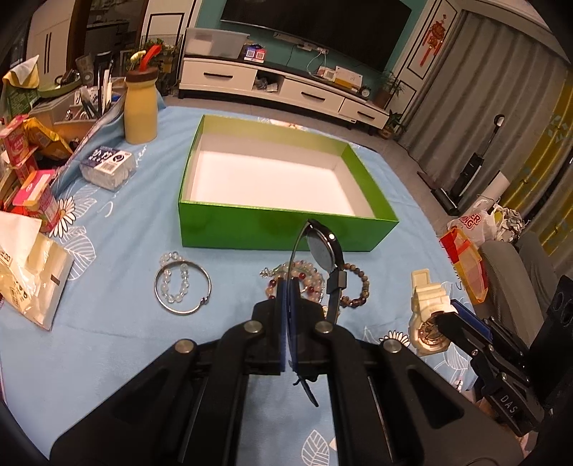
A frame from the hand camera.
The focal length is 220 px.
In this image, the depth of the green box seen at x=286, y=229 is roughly 10 inches.
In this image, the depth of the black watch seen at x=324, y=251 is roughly 5 inches.
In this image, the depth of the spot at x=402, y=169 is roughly 75 inches.
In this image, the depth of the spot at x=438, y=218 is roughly 60 inches.
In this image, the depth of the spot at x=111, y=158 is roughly 9 inches.
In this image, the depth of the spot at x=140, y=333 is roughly 6 inches.
